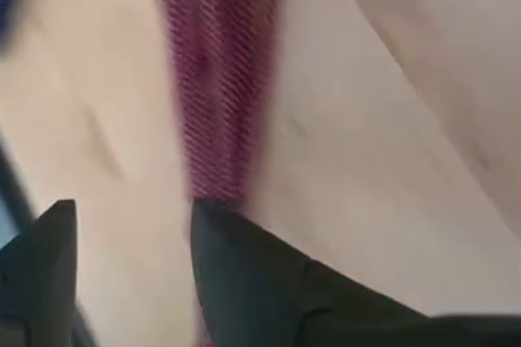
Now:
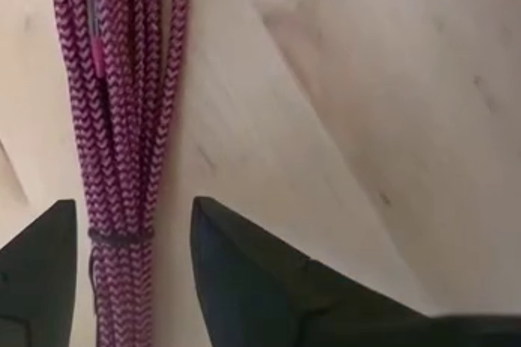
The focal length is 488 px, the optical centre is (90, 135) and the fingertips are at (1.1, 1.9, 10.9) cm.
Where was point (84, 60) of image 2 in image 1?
[188, 40]
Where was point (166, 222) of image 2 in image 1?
[261, 186]
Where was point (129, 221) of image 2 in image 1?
[227, 187]
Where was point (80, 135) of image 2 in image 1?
[181, 109]
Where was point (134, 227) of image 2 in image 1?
[231, 192]
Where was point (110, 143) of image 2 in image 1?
[209, 117]
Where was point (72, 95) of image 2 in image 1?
[177, 74]
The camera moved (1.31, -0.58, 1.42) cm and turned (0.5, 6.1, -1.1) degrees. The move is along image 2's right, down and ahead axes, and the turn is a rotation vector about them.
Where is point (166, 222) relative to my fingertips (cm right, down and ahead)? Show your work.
Match in image 1: (261, 186)
Lens distortion: small
Without the rotation = (261, 186) rotated by (-0.5, -6.1, 1.1) degrees = (204, 191)
Parallax in x = 204 − 166 = 38 px
Pixels from centre = 204 − 90 = 114 px
Depth = (focal length × move right − pixels from centre × move ahead) ÷ parallax = (488 × 1.31 − 114 × 1.42) ÷ 38 = (639.28 − 161.88) ÷ 38 = 477.4 ÷ 38 = 12.6 cm
Right of the camera = (x − centre x) × depth ÷ focal length = (166 − 90) × 12.6 ÷ 488 = 2.0 cm
Down from the camera = (y − centre y) × depth ÷ focal length = (222 − 135) × 12.6 ÷ 488 = 2.2 cm
Offset = (right, down, depth) − fingertips = (2.0, 2.2, 12.6) − (1.1, 1.9, 10.9) = (0.9, 0.3, 1.7) cm
Would the fingertips close on that exact spot? maybe
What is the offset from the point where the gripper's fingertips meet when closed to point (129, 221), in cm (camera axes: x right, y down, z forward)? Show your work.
Match in image 1: (227, 187)
Lens distortion: small
Without the rotation = (227, 187) rotated by (-0.5, -6.1, 1.1) degrees = (171, 192)
Parallax in x = 171 − 129 = 42 px
Pixels from centre = 171 − 90 = 81 px
Depth = (focal length × move right − pixels from centre × move ahead) ÷ parallax = (488 × 1.31 − 81 × 1.42) ÷ 42 = (639.28 − 115.02) ÷ 42 = 524.26 ÷ 42 = 12.5 cm
Right of the camera = (x − centre x) × depth ÷ focal length = (129 − 90) × 12.5 ÷ 488 = 1.0 cm
Down from the camera = (y − centre y) × depth ÷ focal length = (221 − 135) × 12.5 ÷ 488 = 2.2 cm
Offset = (right, down, depth) − fingertips = (1.0, 2.2, 12.5) − (1.1, 1.9, 10.9) = (-0.1, 0.3, 1.6) cm
Would the fingertips close on that exact spot? maybe
